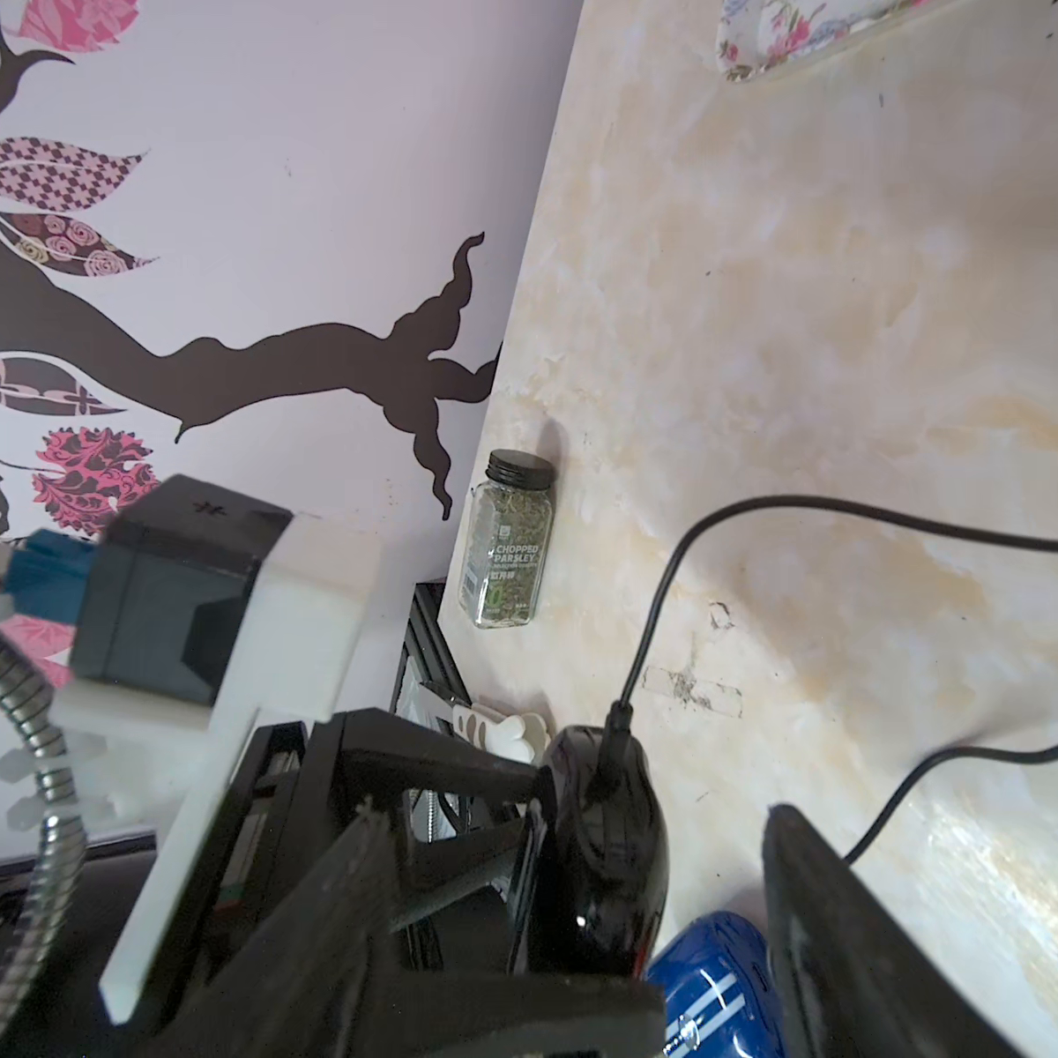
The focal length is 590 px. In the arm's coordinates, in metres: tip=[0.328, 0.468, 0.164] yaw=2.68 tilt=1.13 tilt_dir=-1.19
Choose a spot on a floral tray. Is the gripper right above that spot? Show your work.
Floral tray: pixel (771, 34)
Going straight down, the gripper lands at: (1009, 751)
Gap right in the picture ~ -0.051 m
Gap up in the picture ~ 0.265 m
Picture right, in the arm's axes = (cos(yaw), sin(yaw)) = (cos(2.68), sin(2.68)) = (-0.895, 0.445)
Picture up, in the arm's axes = (-sin(yaw), cos(yaw)) = (-0.445, -0.895)
Move = gap right * picture right + gap up * picture up = -0.051 * (-0.895, 0.445) + 0.265 * (-0.445, -0.895) = (-0.072, -0.260) m
New position = tip + move = (0.328, 0.468) + (-0.072, -0.260) = (0.256, 0.208) m
Length of the move = sqrt((-0.072)**2 + (-0.260)**2) = 0.270 m
Lined up (within 0.02 m)? 0.270 >= 0.02, so no
